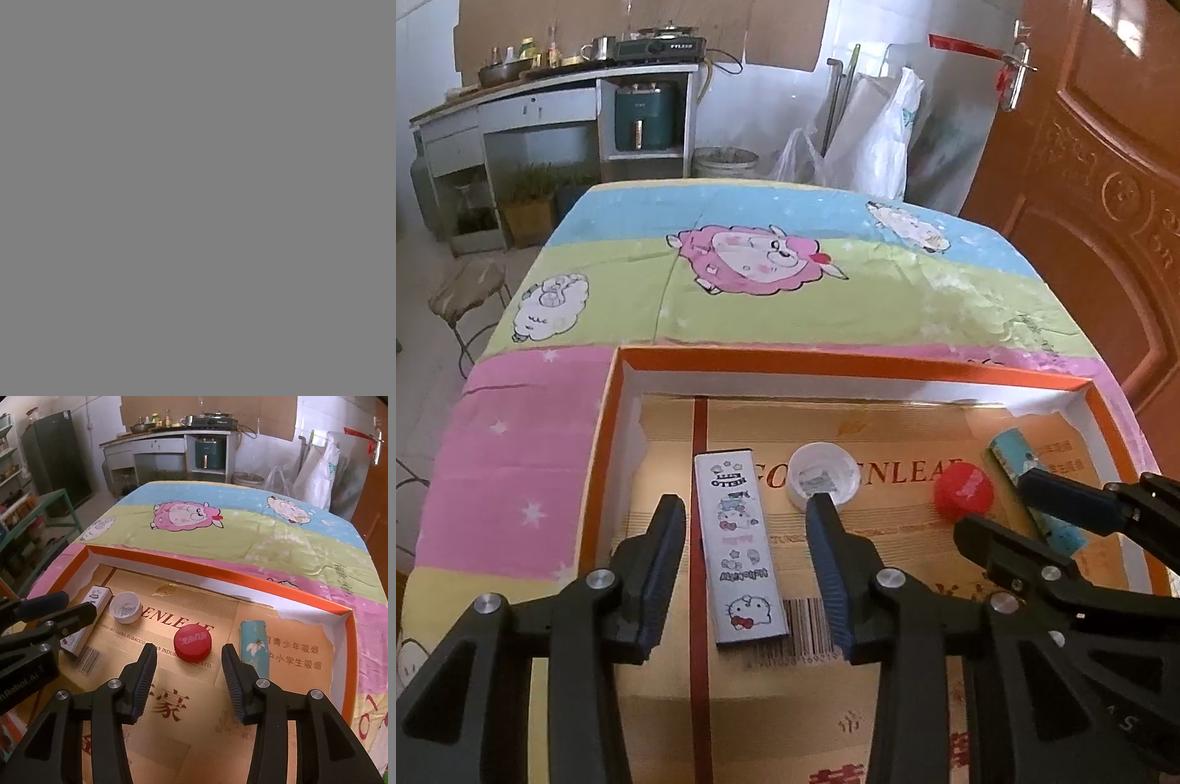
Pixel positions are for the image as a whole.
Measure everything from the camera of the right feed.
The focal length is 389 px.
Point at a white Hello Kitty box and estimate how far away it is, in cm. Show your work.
Position in the image: (741, 545)
Opposite edges: (703, 551), (768, 540)
Size in pixels = √((768 − 703)² + (551 − 540)²) = 66 px
Actual size ≈ 2.3 cm
Distance from the camera = focal length × actual size / size in pixels = 389 × 2.3 / 66 = 13.6 cm
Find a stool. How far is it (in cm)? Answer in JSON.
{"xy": [467, 292], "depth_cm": 80.4}
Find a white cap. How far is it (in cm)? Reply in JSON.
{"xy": [823, 476], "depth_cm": 15.6}
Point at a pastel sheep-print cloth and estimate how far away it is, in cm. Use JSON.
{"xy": [765, 266], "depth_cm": 27.3}
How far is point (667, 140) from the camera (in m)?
1.213
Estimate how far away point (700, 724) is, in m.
0.098
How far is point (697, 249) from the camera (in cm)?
27.9
